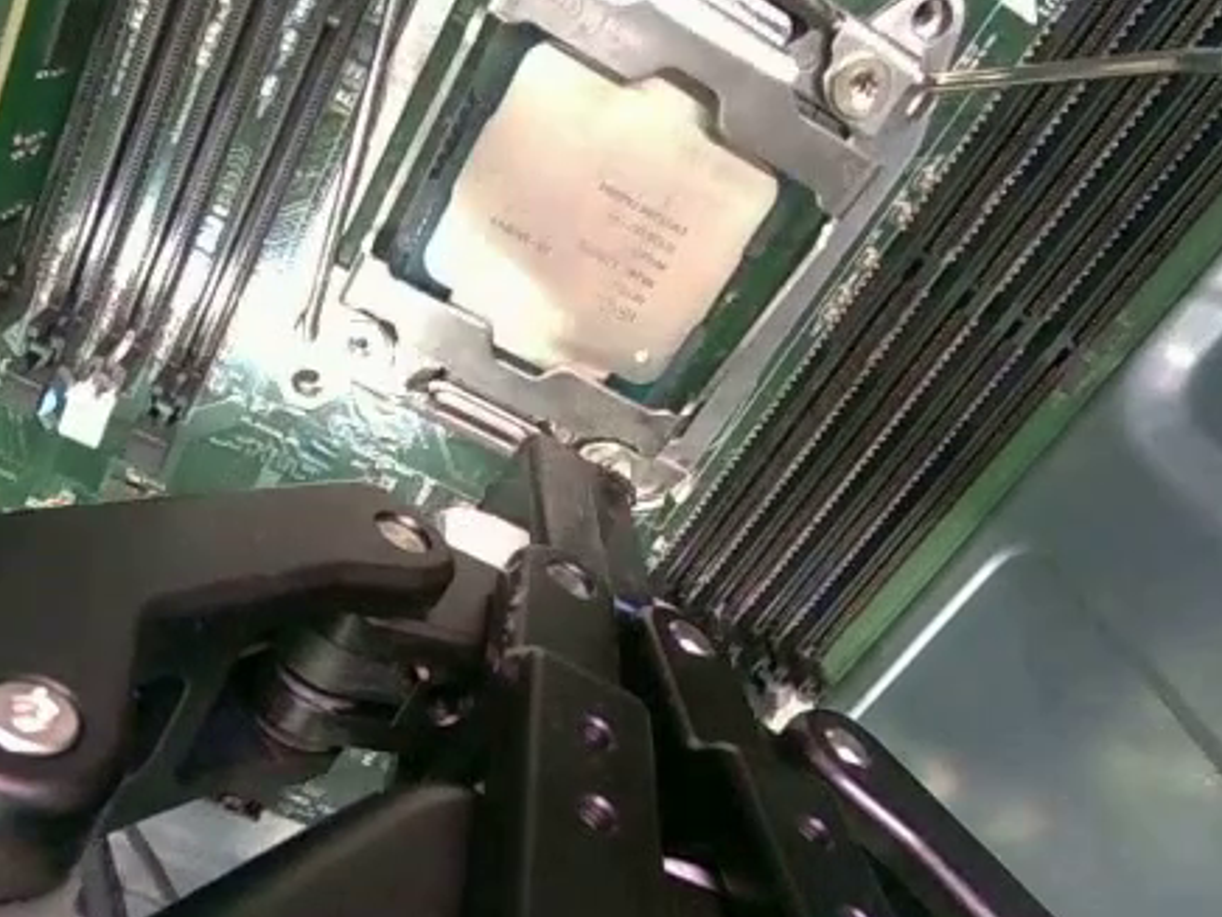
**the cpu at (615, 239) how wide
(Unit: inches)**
It's about 1.8 in across.

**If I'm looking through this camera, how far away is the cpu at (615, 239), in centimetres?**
The cpu at (615, 239) sits about 17.0 cm away.

